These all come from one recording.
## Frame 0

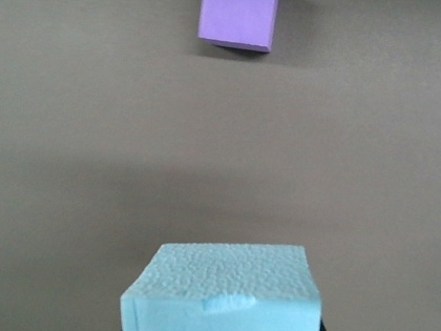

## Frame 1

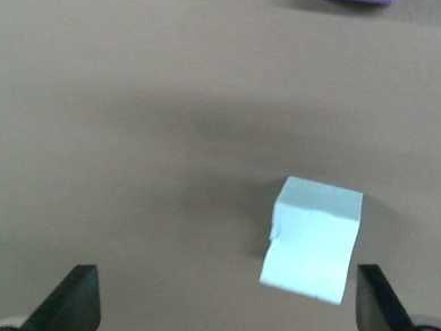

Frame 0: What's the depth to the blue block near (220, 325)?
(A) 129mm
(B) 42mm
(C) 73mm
A
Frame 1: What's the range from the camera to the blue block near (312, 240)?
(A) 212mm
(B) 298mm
B
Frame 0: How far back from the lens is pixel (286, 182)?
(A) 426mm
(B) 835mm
A
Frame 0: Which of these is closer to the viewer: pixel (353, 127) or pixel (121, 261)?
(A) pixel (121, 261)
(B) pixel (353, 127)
B
